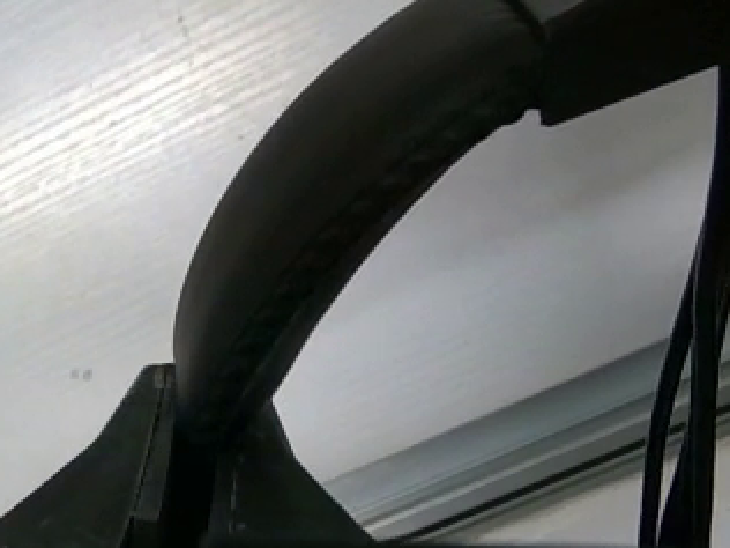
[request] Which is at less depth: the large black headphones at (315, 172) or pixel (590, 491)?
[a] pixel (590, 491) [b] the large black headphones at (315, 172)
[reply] [b]
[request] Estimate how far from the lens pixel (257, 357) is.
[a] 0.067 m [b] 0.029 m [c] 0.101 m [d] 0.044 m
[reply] [c]
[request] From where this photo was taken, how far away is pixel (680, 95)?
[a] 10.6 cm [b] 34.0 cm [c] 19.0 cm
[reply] [b]
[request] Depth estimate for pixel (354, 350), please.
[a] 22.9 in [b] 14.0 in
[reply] [b]
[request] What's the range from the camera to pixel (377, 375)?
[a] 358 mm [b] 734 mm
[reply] [a]
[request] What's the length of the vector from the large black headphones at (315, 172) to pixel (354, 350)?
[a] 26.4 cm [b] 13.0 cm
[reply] [a]
